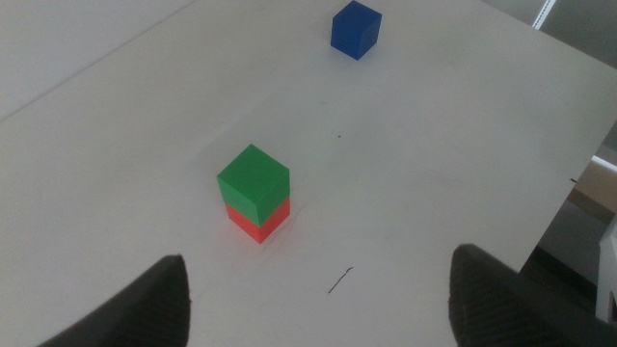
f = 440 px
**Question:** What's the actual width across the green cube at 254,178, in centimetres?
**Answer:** 6.6 cm.

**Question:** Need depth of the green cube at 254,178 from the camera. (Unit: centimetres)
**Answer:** 41.8 cm.

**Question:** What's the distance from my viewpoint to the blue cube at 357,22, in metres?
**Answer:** 0.618 m.

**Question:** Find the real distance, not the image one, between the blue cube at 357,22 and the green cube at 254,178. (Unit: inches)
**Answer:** 12.6 in.

